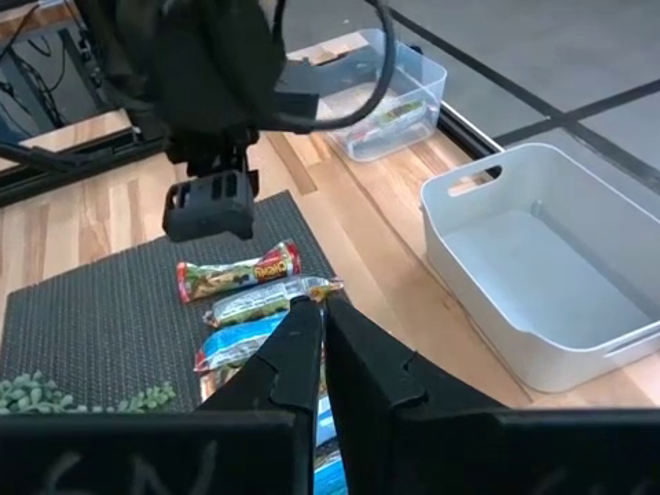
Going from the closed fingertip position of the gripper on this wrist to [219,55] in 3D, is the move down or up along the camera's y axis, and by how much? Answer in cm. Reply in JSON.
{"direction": "up", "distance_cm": 10.4}

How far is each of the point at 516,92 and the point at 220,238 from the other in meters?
2.06

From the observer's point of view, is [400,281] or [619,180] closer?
[400,281]

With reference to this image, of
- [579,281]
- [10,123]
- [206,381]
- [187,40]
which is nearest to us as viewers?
[187,40]

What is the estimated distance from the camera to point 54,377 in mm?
410

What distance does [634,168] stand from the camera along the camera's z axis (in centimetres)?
174.5

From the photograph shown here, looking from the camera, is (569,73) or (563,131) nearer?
(563,131)

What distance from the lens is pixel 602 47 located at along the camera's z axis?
2.36m

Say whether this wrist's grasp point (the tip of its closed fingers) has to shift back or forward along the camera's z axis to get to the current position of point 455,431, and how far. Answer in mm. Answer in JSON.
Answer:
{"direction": "back", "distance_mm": 63}

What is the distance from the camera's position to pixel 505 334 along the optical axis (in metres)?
0.35

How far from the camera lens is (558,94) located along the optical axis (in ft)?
6.99

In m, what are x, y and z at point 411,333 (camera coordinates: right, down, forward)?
(0.072, 0.076, 0.409)

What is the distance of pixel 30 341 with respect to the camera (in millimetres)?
443

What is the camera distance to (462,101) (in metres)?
2.19

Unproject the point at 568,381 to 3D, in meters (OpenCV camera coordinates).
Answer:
(0.173, 0.098, 0.344)

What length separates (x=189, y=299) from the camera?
45.3cm

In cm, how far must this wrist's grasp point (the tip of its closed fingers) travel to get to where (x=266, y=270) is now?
34.6

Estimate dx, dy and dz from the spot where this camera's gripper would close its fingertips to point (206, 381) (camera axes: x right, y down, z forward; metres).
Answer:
(-0.105, 0.098, 0.267)

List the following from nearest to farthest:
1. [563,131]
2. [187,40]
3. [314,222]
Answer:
[187,40] < [314,222] < [563,131]

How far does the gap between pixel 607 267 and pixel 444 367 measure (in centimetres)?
17.4

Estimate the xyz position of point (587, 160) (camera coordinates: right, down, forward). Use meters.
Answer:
(0.981, -0.335, 1.804)

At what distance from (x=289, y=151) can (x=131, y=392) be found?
1.209ft

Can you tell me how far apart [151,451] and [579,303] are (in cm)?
44.2

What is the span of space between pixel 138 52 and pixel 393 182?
39.7 centimetres

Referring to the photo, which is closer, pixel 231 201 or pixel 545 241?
pixel 231 201

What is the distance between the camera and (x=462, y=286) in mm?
399

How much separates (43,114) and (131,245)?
4.594 feet
